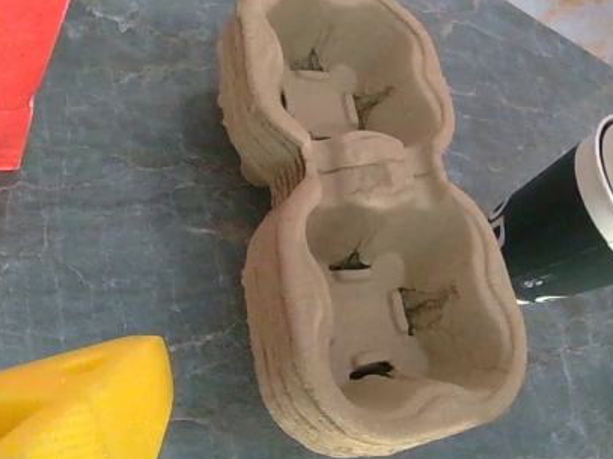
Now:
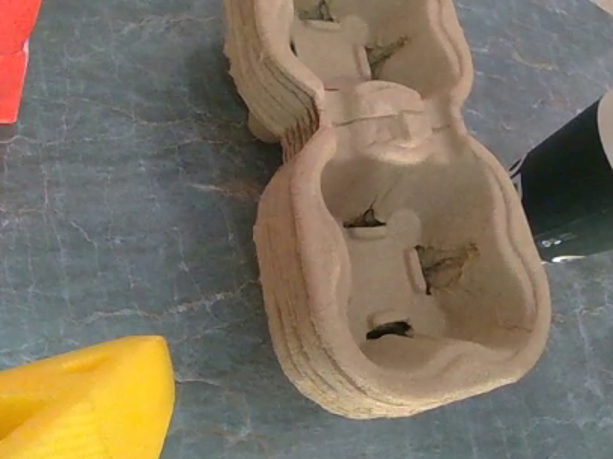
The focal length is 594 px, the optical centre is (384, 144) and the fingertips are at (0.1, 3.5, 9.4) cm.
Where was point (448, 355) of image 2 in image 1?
[425, 396]
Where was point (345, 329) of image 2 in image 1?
[326, 370]
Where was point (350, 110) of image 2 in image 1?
[335, 159]
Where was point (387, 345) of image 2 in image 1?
[368, 385]
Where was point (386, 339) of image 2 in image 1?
[368, 379]
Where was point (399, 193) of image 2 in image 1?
[383, 237]
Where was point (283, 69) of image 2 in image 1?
[272, 121]
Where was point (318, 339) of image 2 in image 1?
[300, 380]
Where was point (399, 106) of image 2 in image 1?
[382, 154]
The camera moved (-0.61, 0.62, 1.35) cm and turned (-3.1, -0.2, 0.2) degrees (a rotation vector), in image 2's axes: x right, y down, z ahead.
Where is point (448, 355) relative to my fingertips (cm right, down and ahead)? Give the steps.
Match in image 1: (425, 396)
Lens distortion: small
With the camera's turn undone = (425, 396) rotated by (3.1, 0.2, -0.2) degrees = (427, 359)
Shift in x = 427 − 448 = -21 px
Pixels from centre = 427 − 384 = 43 px
Depth = (focal length × move right − pixels from centre × move ahead) ÷ shift = (594 × (-0.61) − 43 × 1.35) ÷ (-21) = (-362.34 − 58.05) ÷ (-21) = -420.39 ÷ (-21) = 20.0 cm
Right of the camera = (x − centre x) × depth ÷ focal length = (448 − 384) × 20.0 ÷ 594 = 2.2 cm
Down from the camera = (y − centre y) × depth ÷ focal length = (355 − 144) × 20.0 ÷ 594 = 7.1 cm
From the fingertips = (right, down, depth) − fingertips = (2.2, 7.1, 20.0) − (0.1, 3.5, 9.4) = (2.1, 3.6, 10.6) cm
Would closing now pinch that exact spot? no
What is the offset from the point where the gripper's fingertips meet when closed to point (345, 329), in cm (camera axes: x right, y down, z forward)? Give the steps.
Match in image 1: (326, 370)
Lens distortion: small
With the camera's turn undone = (326, 370) rotated by (3.1, 0.2, -0.2) degrees = (330, 334)
Shift in x = 330 − 345 = -15 px
Pixels from centre = 330 − 384 = -54 px
Depth = (focal length × move right − pixels from centre × move ahead) ÷ shift = (594 × (-0.61) − (-54) × 1.35) ÷ (-15) = (-362.34 − (-72.9)) ÷ (-15) = -289.44 ÷ (-15) = 19.3 cm
Right of the camera = (x − centre x) × depth ÷ focal length = (345 − 384) × 19.3 ÷ 594 = -1.3 cm
Down from the camera = (y − centre y) × depth ÷ focal length = (329 − 144) × 19.3 ÷ 594 = 6.0 cm
From the fingertips = (right, down, depth) − fingertips = (-1.3, 6.0, 19.3) − (0.1, 3.5, 9.4) = (-1.4, 2.5, 9.9) cm
Would closing now pinch that exact spot? no
